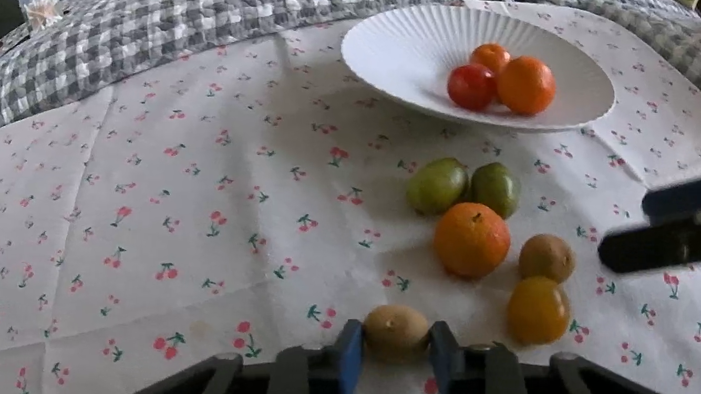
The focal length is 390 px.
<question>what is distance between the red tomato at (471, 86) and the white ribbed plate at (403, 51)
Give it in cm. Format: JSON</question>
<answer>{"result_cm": 8.2}</answer>
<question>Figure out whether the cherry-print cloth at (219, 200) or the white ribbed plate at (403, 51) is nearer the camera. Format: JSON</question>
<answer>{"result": "cherry-print cloth"}</answer>
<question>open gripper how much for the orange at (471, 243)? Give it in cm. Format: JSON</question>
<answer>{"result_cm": 3.6}</answer>
